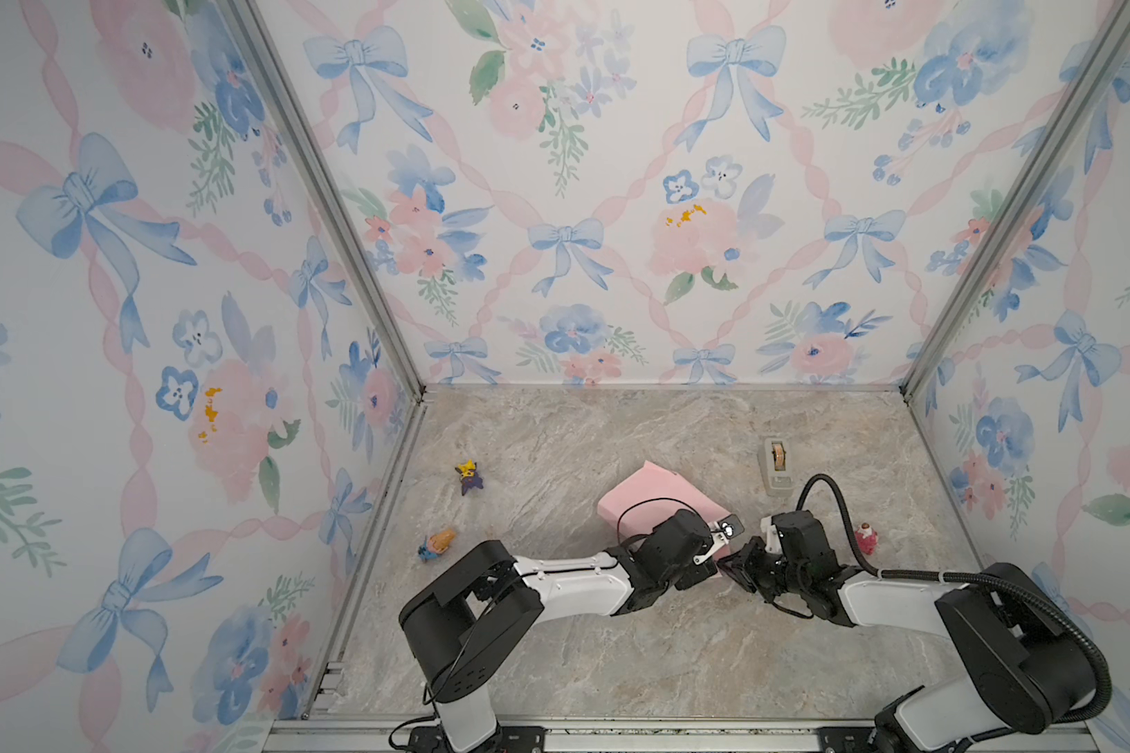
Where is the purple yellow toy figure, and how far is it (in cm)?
(469, 478), 104.4 cm
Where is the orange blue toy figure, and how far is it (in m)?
(436, 544), 0.945 m
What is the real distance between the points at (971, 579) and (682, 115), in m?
0.792
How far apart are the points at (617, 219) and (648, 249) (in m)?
0.084
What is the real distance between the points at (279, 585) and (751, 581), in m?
0.735
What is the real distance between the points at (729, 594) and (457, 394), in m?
0.778
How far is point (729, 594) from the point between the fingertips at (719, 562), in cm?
5.8
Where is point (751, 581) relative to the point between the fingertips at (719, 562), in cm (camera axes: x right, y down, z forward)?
3.7, 1.0, -9.3
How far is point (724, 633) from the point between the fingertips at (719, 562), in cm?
12.0
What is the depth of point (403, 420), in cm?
123.5
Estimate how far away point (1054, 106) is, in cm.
82.3
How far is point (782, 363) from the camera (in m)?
1.246
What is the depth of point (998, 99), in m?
0.815
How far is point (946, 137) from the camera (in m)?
0.864
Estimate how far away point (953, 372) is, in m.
1.132
